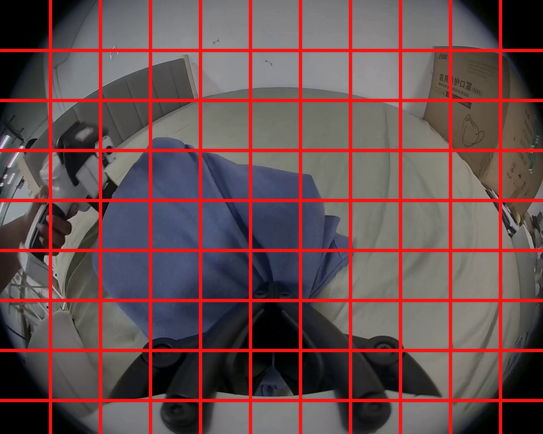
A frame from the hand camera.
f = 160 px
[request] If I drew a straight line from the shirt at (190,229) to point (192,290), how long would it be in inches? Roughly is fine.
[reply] Roughly 2 inches.
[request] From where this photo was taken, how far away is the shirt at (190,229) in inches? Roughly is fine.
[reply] Estimated at 5 inches.
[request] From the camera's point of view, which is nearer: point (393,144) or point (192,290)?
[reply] I'd say point (192,290).
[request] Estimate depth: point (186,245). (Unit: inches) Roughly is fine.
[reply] 4 inches.
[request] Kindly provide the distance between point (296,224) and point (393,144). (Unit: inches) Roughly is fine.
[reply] Approximately 11 inches.
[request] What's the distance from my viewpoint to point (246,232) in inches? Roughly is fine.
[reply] Around 5 inches.
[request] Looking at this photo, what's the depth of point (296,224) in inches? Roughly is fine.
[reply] That's 4 inches.
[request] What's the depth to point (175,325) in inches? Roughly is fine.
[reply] Close to 4 inches.
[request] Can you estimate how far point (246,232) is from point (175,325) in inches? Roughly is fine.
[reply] My estimate is 4 inches.
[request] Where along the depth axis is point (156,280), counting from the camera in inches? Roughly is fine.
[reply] 4 inches from the camera.
